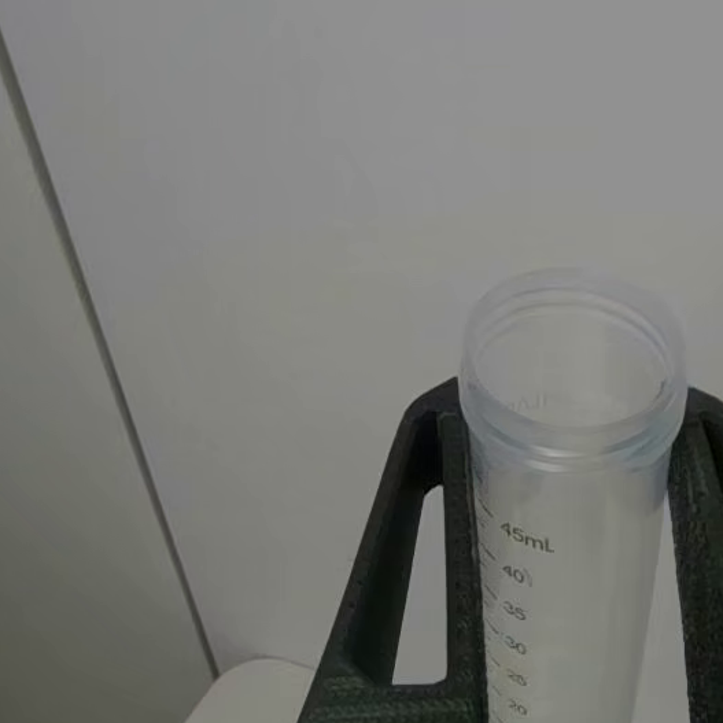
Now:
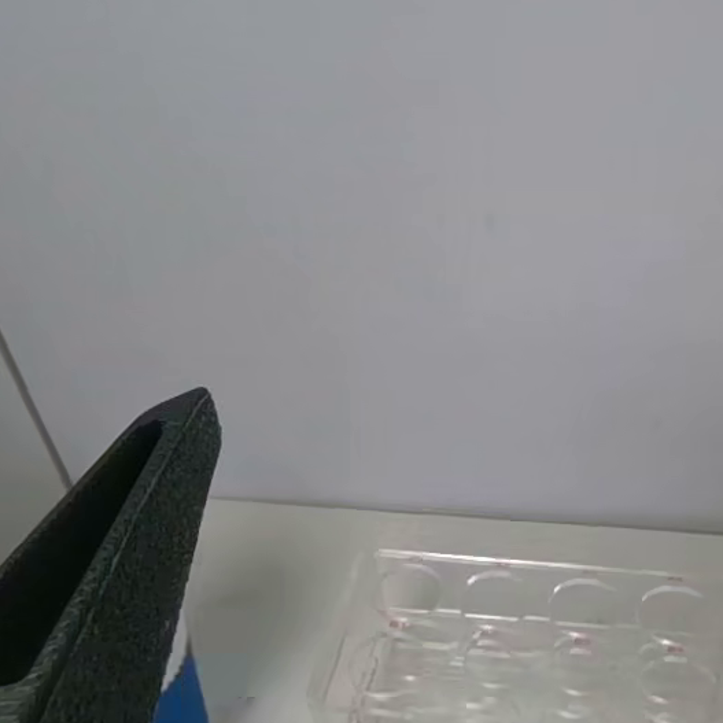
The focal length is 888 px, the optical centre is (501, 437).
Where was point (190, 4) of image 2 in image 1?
[424, 248]
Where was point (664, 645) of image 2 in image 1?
out of view
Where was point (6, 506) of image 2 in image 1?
[147, 627]
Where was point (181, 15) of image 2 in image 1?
[413, 257]
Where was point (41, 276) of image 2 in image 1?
[219, 455]
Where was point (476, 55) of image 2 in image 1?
out of view
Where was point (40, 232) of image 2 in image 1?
[225, 417]
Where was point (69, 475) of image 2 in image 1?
[212, 624]
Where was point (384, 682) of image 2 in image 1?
out of view
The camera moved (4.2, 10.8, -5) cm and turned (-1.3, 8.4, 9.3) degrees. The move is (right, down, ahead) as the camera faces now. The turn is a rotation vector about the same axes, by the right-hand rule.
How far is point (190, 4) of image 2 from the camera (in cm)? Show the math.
Match in image 1: (424, 248)
Lens distortion: small
Corrected for the turn = (424, 248) rotated by (1.3, -8.4, -9.3) degrees = (257, 248)
Disparity in y = 248 − 4 = 244 px
Pixels from centre = 248 − 437 = -189 px
Depth = (focal length × move down − pixels from centre × move ahead) / disparity = (888 × 10.8 − (-189) × (-5)) / 244 = (9590.4 − 945) / 244 = 8645.4 / 244 = 35.4 cm
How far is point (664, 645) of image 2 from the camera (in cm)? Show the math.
Match in image 1: out of view, so can't triangulate
Estimated depth ≈ 43.1 cm
